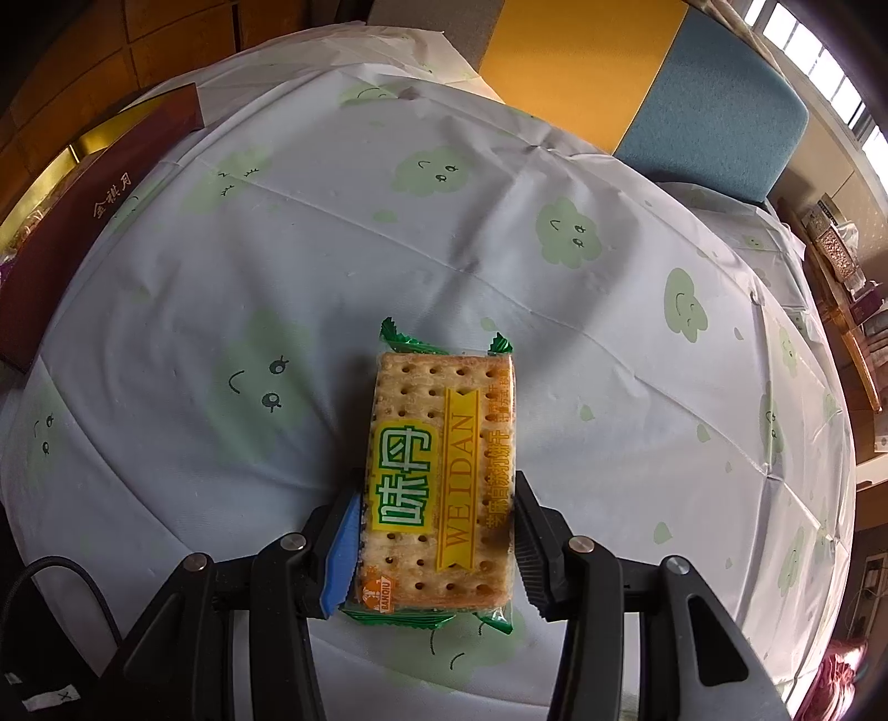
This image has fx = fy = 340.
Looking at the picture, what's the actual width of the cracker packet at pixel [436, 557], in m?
0.046

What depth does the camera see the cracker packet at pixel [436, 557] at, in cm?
9.3

